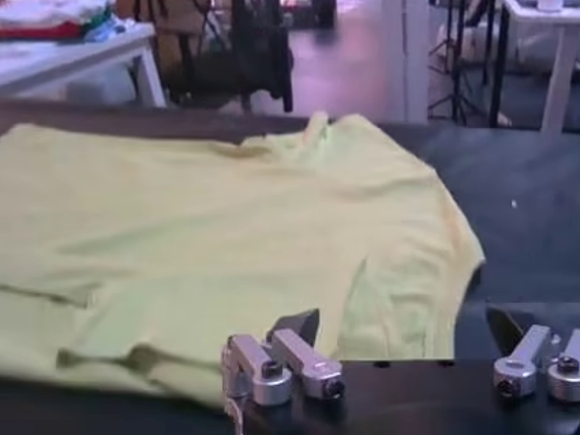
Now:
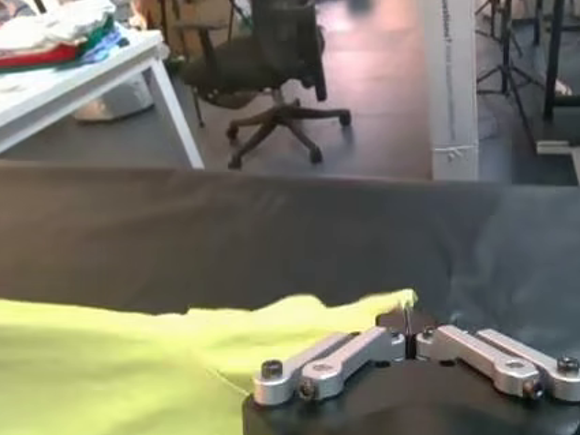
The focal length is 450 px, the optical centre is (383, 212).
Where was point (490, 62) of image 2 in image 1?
[442, 93]
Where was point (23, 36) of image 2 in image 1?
[30, 12]
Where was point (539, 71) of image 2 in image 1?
[485, 106]
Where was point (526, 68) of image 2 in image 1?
[474, 102]
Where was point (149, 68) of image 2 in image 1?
[140, 56]
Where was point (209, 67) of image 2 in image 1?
[185, 70]
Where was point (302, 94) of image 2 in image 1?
[269, 106]
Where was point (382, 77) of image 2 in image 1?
[344, 100]
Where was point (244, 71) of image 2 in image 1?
[218, 77]
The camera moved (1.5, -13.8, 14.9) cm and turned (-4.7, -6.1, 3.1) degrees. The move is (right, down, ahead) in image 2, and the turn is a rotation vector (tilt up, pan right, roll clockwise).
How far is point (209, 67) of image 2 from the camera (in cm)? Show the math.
Match in image 1: (185, 70)
Lens distortion: small
Corrected for the turn = (185, 70) rotated by (4.7, 6.1, -3.1) degrees = (227, 45)
Parallax in y = 45 - 67 = -22 px
Pixels from centre = 45 - 212 = -167 px
Depth = (focal length * move down - pixels from centre * move ahead) / parallax = (450 * (-13.8) - (-167) * 14.9) / (-22) = (-6210 - (-2488.3)) / (-22) = -3721.7 / (-22) = 169.2 cm
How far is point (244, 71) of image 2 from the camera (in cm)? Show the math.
Match in image 1: (218, 77)
Lens distortion: small
Corrected for the turn = (218, 77) rotated by (4.7, 6.1, -3.1) degrees = (259, 49)
Parallax in y = 49 - 71 = -22 px
Pixels from centre = 49 - 212 = -163 px
Depth = (focal length * move down - pixels from centre * move ahead) / parallax = (450 * (-13.8) - (-163) * 14.9) / (-22) = (-6210 - (-2428.7)) / (-22) = -3781.3 / (-22) = 171.9 cm
